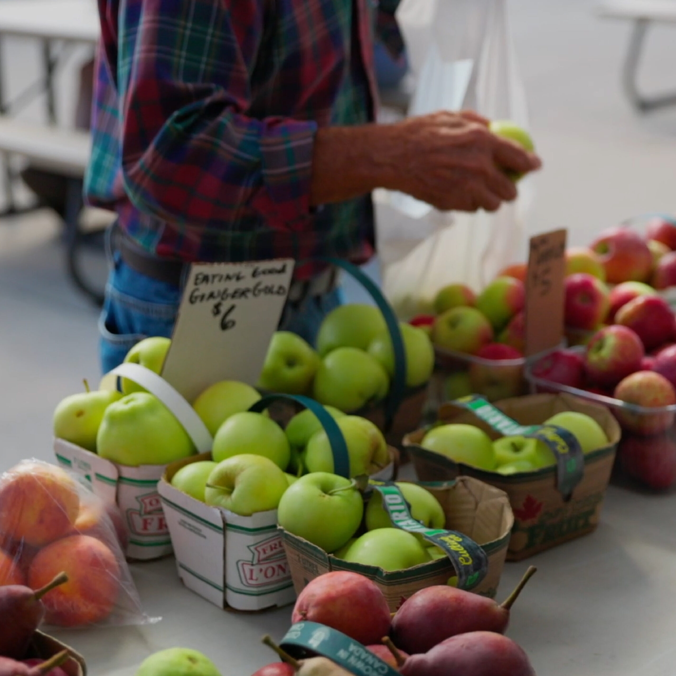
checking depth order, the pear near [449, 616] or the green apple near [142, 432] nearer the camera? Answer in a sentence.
It's the pear.
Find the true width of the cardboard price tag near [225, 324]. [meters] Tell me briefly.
Roughly 0.10 metres.
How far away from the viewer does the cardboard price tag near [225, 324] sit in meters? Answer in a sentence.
The cardboard price tag near [225, 324] sits about 1.44 metres away.
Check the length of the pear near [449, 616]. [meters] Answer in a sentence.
It's 0.11 metres long.
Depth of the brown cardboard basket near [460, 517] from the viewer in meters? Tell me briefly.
About 1.32 metres.
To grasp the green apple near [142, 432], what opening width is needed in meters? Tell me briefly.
Just about 0.08 metres.
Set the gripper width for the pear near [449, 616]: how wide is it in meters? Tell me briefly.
Somewhere near 0.07 metres.
